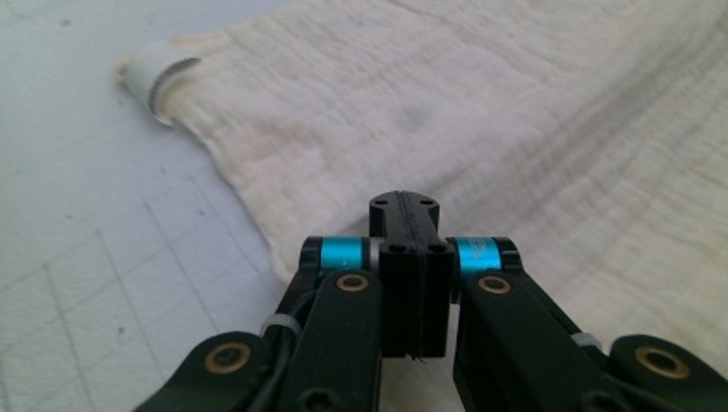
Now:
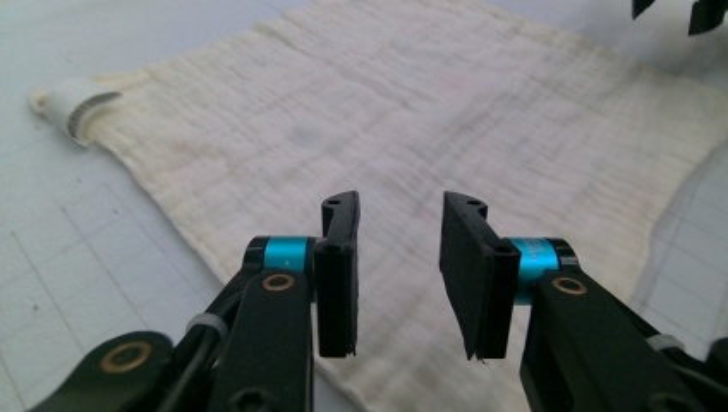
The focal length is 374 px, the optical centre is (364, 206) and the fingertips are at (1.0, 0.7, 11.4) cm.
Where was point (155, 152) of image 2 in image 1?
[239, 133]
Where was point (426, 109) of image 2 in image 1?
[570, 82]
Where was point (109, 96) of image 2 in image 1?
[187, 63]
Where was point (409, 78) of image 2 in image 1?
[547, 40]
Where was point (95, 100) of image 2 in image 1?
[174, 68]
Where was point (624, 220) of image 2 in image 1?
out of view
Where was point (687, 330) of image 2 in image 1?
out of view
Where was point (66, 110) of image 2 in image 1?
[146, 82]
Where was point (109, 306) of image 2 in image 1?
[196, 336]
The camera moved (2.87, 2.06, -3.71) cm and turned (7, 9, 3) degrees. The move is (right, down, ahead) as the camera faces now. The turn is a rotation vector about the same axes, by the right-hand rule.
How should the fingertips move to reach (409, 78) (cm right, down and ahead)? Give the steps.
Same point in image 1: (547, 40)
Lens distortion: small
Corrected for the turn = (547, 40) rotated by (-7, -9, -3) degrees = (466, 93)
Disparity in x = 466 - 409 = 57 px
Pixels from centre = 466 - 364 = 102 px
Depth = (focal length × move right - pixels from centre × move ahead) / disparity = (374 × 2.87 - 102 × (-3.71)) / 57 = (1073.38 - (-378.42)) / 57 = 1451.8 / 57 = 25.5 cm
Right of the camera = (x - centre x) × depth / focal length = (409 - 364) × 25.5 / 374 = 3.1 cm
Down from the camera = (y - centre y) × depth / focal length = (78 - 206) × 25.5 / 374 = -8.7 cm
From the fingertips = (right, down, depth) - fingertips = (3.1, -8.7, 25.5) - (1.0, 0.7, 11.4) = (2.1, -9.4, 14.1) cm
Between the fingers? no
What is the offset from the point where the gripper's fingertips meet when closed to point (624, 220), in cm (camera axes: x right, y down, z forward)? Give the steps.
Same point in image 1: out of view, so can't triangulate
Depth by eye ≈ 17.6 cm
Right of the camera ≈ 12.4 cm
Down from the camera ≈ 0.7 cm
From the fingertips = (right, down, depth) - fingertips = (12.4, 0.7, 17.6) - (1.0, 0.7, 11.4) = (11.4, 0.0, 6.2) cm
Between the fingers? no
